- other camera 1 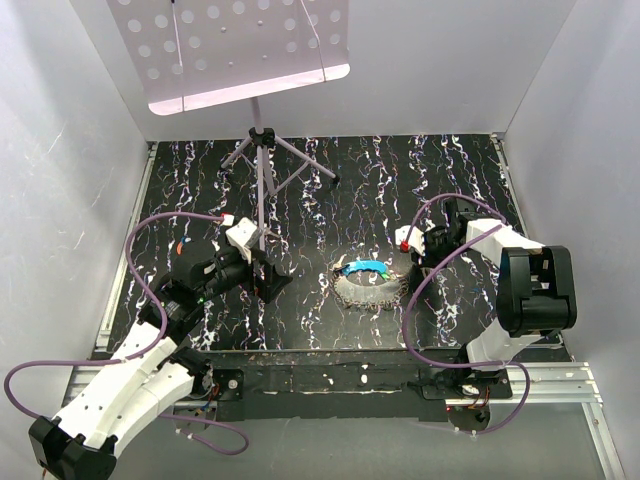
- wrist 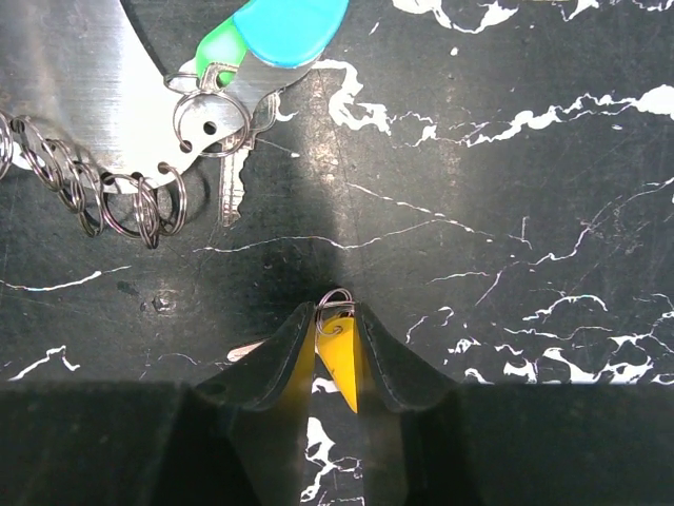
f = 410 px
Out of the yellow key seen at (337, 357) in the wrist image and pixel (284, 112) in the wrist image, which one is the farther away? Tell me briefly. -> The yellow key seen at (337, 357) in the wrist image, it's more distant.
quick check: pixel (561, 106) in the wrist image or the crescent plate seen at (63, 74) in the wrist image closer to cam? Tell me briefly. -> I'd say the crescent plate seen at (63, 74) in the wrist image.
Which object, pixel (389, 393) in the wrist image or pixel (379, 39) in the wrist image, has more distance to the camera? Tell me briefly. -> Pixel (379, 39) in the wrist image is deeper.
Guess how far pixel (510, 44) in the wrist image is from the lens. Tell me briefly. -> I'd estimate 146 millimetres.
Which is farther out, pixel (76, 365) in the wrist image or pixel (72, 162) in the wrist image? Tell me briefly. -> Looks like pixel (76, 365) in the wrist image.
